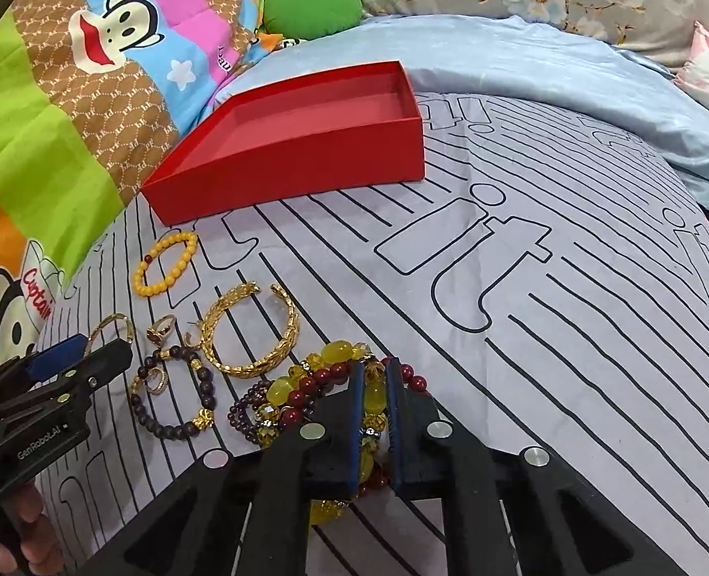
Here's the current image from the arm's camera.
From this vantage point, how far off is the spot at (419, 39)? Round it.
About 49 centimeters.
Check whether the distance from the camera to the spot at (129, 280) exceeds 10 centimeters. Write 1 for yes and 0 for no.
1
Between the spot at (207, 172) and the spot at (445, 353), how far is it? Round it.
About 21 centimeters.
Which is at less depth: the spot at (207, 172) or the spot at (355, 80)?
The spot at (207, 172).
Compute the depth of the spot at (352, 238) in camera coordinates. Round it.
About 19 centimeters.
